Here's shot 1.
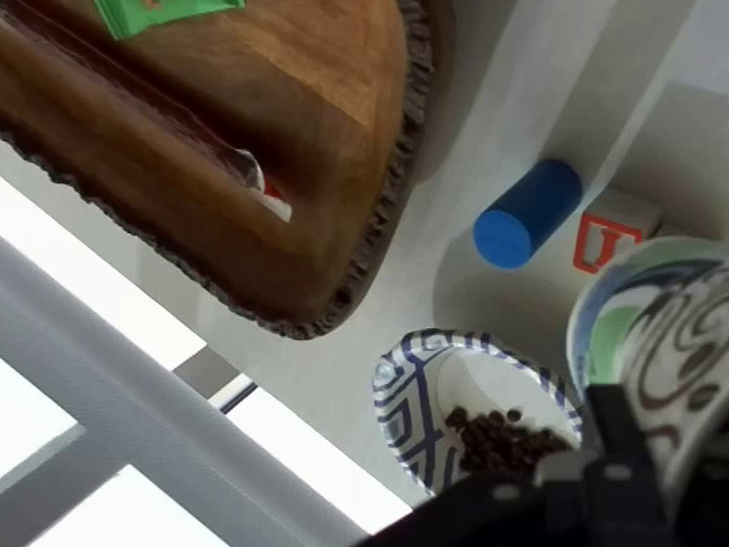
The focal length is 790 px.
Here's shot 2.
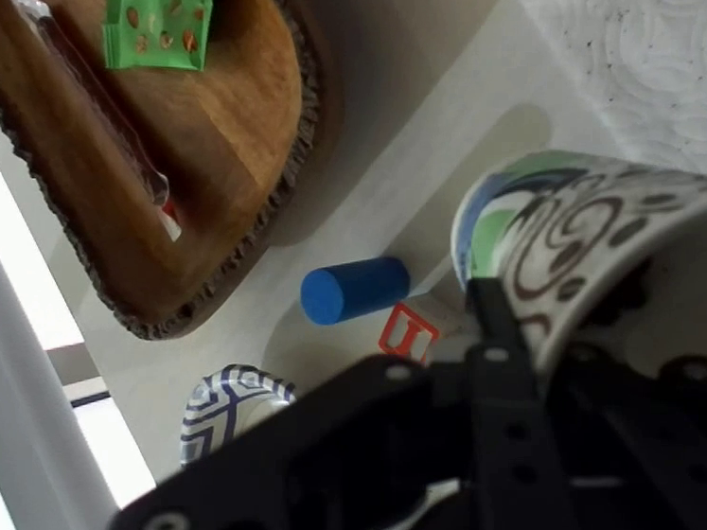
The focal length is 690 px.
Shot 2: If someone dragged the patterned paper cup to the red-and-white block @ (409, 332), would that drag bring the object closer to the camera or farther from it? farther
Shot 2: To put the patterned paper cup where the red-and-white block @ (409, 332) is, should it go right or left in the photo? left
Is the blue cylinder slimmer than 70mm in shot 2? yes
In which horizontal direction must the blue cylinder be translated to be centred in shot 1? left
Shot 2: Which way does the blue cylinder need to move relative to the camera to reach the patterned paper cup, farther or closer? closer
